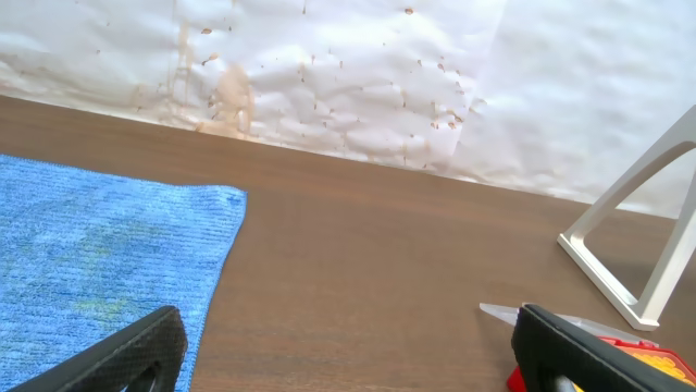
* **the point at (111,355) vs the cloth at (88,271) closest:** The point at (111,355).
